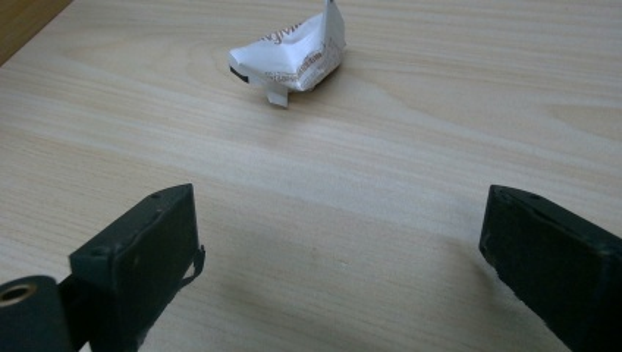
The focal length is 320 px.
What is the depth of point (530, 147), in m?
0.122
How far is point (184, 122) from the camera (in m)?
0.143
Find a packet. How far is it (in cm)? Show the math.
Pixel: (294, 57)
Endpoints: (280, 30), (311, 89)
Apparent size = √((311 - 280)² + (89 - 30)²) = 67 px
True size ≈ 2.7 cm
Depth = focal length · true size / apparent size = 320 · 2.7 / 67 = 12.9 cm
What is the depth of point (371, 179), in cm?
12.1
